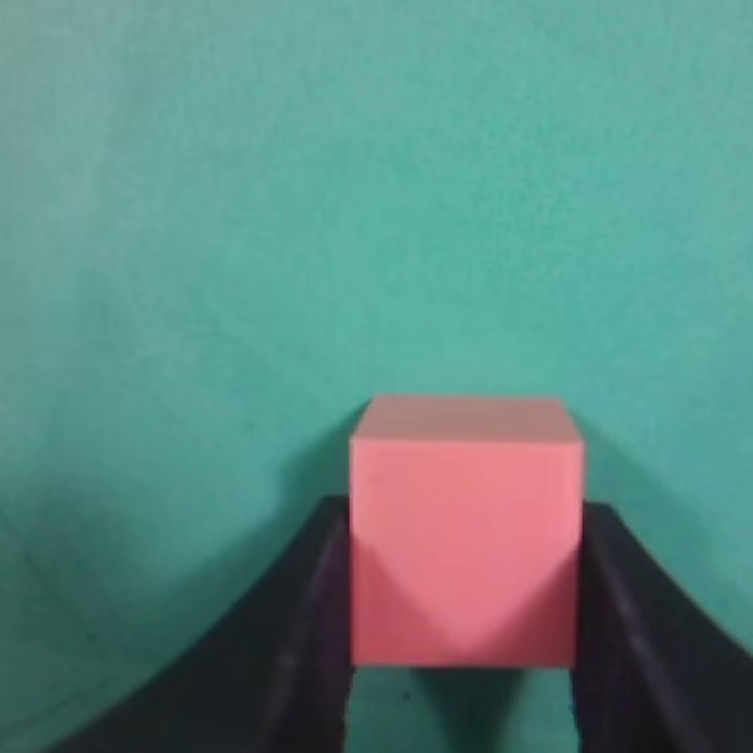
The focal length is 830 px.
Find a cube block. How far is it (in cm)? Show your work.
Location: (466, 482)
Opposite edges: (352, 530), (579, 530)
Span in the image = 579 - 352 = 227 px
Physical span ~ 2.9 cm
Distance = focal length * physical span / span in the image = 830 * 2.9 / 227 = 10.6 cm
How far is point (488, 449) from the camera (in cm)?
10.6
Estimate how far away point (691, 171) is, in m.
0.142
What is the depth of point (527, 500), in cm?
10.7
